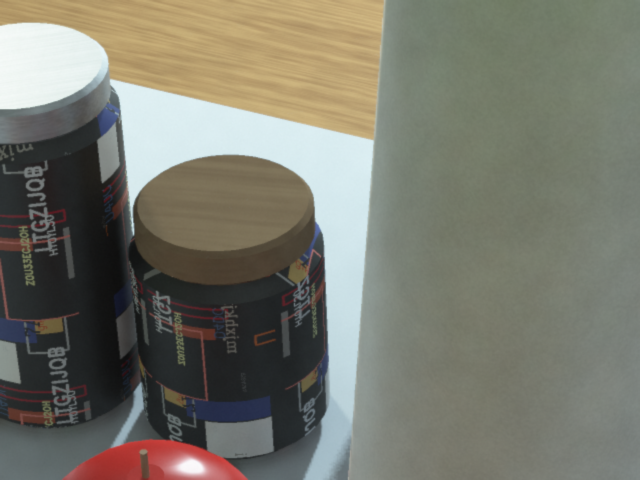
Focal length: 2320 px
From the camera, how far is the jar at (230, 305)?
I'd say 82.5 centimetres.
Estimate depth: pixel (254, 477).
Depth: 86.6 centimetres.
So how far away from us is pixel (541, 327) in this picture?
It's about 48.0 centimetres away.
